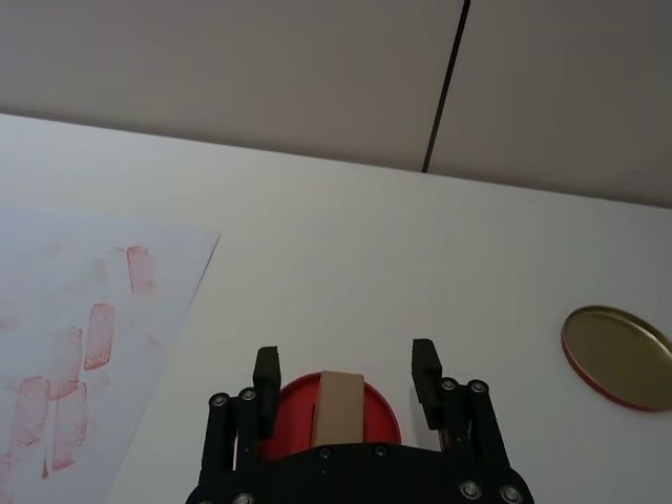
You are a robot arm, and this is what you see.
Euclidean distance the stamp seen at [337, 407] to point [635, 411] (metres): 0.168
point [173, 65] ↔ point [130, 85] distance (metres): 0.046
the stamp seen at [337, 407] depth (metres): 0.170
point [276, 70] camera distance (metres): 0.316
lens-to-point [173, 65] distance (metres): 0.325
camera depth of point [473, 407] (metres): 0.145
